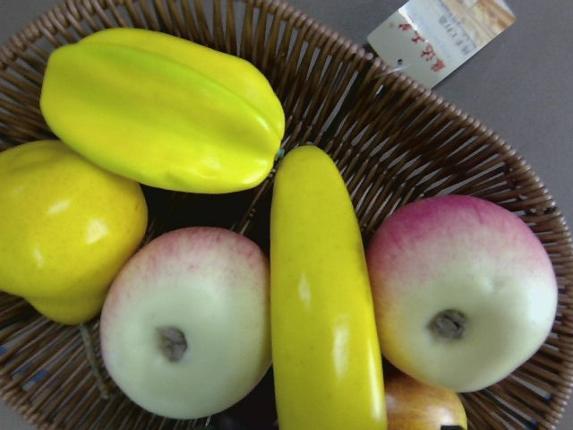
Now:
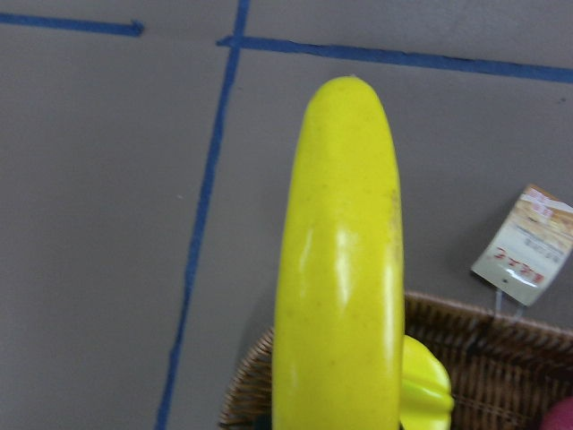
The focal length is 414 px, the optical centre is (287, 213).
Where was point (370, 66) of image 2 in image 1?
out of view
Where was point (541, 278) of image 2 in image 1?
[441, 66]
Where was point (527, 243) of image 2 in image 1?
[442, 21]
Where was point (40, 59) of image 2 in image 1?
out of view
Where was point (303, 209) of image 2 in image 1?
moved
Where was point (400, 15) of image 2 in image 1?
out of view
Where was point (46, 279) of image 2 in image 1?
out of view
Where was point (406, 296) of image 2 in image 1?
[271, 4]
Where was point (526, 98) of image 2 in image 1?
out of view
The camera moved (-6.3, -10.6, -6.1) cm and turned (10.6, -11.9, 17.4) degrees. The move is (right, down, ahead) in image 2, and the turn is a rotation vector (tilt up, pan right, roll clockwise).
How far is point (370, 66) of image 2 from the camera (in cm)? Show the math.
In image 1: out of view, so can't triangulate
Depth ≈ 31.3 cm
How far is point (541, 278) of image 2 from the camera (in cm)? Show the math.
In image 1: (441, 66)
Lens distortion: small
Corrected for the turn = (441, 66) rotated by (-10.6, 11.9, -17.4) degrees = (491, 85)
Disparity in y = 85 - 278 = -193 px
Pixels from centre = 85 - 213 = -128 px
Depth = (focal length * move down - pixels from centre * move ahead) / disparity = (414 * (-10.6) - (-128) * (-6.1)) / (-193) = (-4388.4 - 780.8) / (-193) = -5169.2 / (-193) = 26.8 cm
